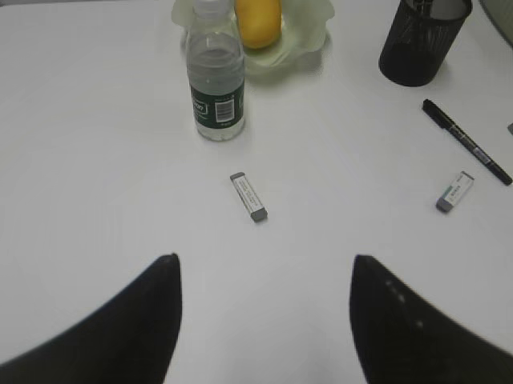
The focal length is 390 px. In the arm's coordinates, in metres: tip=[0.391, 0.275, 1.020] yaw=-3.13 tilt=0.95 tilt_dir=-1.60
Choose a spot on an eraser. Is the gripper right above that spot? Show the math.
Eraser: at (250, 199)
Where the gripper would land: (243, 379)
Offset right in the image ≈ 0.004 m
Offset up in the image ≈ 0.167 m
Image right, in the arm's axes = (cos(yaw), sin(yaw)) = (cos(-3.13), sin(-3.13)) = (-1.000, -0.012)
Image up, in the arm's axes = (-sin(yaw), cos(yaw)) = (0.012, -1.000)
Move = offset right * image right + offset up * image up = 0.004 * (-1.000, -0.012) + 0.167 * (0.012, -1.000) = (-0.002, -0.167) m
Target = tip + move = (0.391, 0.275) + (-0.002, -0.167) = (0.389, 0.108) m
Length of the move = sqrt((-0.002)^2 + (-0.167)^2) = 0.167 m
Lined up (within 0.02 m)? 0.167 >= 0.02, so no
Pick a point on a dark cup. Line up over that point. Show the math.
Dark cup: at (426, 26)
Where the gripper would land: (243, 379)
Offset right in the image ≈ 0.198 m
Offset up in the image ≈ 0.353 m
Image right, in the arm's axes = (cos(yaw), sin(yaw)) = (cos(-3.13), sin(-3.13)) = (-1.000, -0.012)
Image up, in the arm's axes = (-sin(yaw), cos(yaw)) = (0.012, -1.000)
Move = offset right * image right + offset up * image up = 0.198 * (-1.000, -0.012) + 0.353 * (0.012, -1.000) = (-0.194, -0.355) m
Target = tip + move = (0.391, 0.275) + (-0.194, -0.355) = (0.197, -0.080) m
Length of the move = sqrt((-0.194)^2 + (-0.355)^2) = 0.405 m
Lined up before the move (within 0.02 m)? 0.405 >= 0.02, so no
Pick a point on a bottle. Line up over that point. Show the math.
Bottle: at (214, 46)
Where the gripper would land: (243, 379)
Offset right in the image ≈ -0.036 m
Offset up in the image ≈ 0.266 m
Image right, in the arm's axes = (cos(yaw), sin(yaw)) = (cos(-3.13), sin(-3.13)) = (-1.000, -0.012)
Image up, in the arm's axes = (-sin(yaw), cos(yaw)) = (0.012, -1.000)
Move = offset right * image right + offset up * image up = -0.036 * (-1.000, -0.012) + 0.266 * (0.012, -1.000) = (0.039, -0.266) m
Target = tip + move = (0.391, 0.275) + (0.039, -0.266) = (0.430, 0.009) m
Length of the move = sqrt(0.039^2 + (-0.266)^2) = 0.269 m
Lined up before the move (within 0.02 m)? 0.269 >= 0.02, so no
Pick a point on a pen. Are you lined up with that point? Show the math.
Pen: at (438, 116)
Where the gripper would land: (243, 379)
Offset right in the image ≈ 0.232 m
Offset up in the image ≈ 0.290 m
Image right, in the arm's axes = (cos(yaw), sin(yaw)) = (cos(-3.13), sin(-3.13)) = (-1.000, -0.012)
Image up, in the arm's axes = (-sin(yaw), cos(yaw)) = (0.012, -1.000)
Move = offset right * image right + offset up * image up = 0.232 * (-1.000, -0.012) + 0.290 * (0.012, -1.000) = (-0.229, -0.293) m
Target = tip + move = (0.391, 0.275) + (-0.229, -0.293) = (0.162, -0.018) m
Length of the move = sqrt((-0.229)^2 + (-0.293)^2) = 0.372 m
Lined up (within 0.02 m)? 0.372 >= 0.02, so no
